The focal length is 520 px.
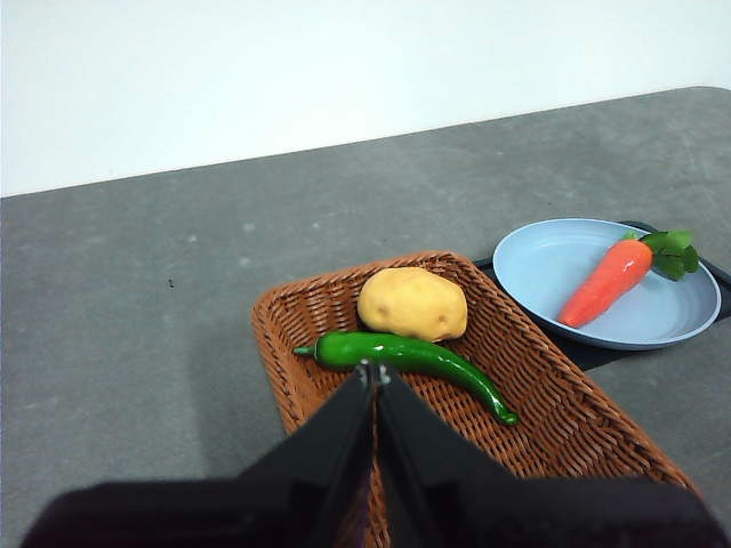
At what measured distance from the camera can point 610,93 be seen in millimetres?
948

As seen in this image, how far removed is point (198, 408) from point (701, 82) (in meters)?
1.094

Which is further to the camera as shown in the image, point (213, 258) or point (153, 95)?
point (153, 95)

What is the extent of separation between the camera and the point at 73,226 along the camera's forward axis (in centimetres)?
62.3

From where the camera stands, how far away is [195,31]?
2.141 feet

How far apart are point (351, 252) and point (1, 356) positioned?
1.101 feet

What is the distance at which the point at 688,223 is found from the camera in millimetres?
615

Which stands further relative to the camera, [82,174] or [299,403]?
[82,174]

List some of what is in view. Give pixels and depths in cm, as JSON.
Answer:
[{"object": "long green pepper", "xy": [411, 360], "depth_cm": 39.6}]

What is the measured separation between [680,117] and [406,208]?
565 mm

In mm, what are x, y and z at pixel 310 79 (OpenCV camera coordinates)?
(-91, -278, 739)

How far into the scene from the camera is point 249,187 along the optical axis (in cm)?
69.8

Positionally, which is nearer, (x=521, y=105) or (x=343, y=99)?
(x=343, y=99)

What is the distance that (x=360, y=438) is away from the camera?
10.1 cm

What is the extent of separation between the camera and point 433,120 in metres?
0.848

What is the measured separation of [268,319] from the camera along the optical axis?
393mm

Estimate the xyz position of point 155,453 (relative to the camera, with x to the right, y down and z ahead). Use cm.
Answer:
(-15.6, 12.8, 37.3)

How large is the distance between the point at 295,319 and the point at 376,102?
1.575 ft
